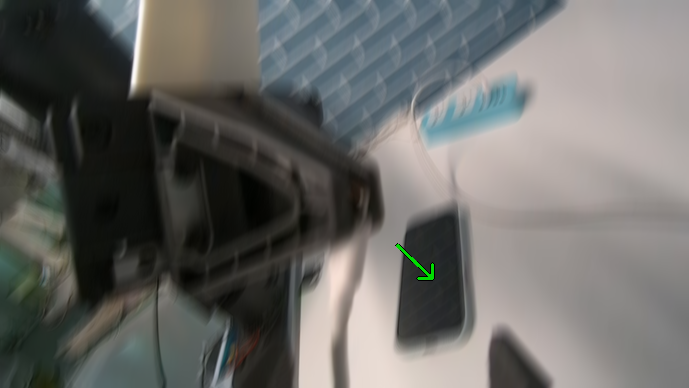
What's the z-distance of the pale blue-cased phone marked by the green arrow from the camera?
Around 0.342 m

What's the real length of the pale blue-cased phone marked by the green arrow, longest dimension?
Around 0.141 m

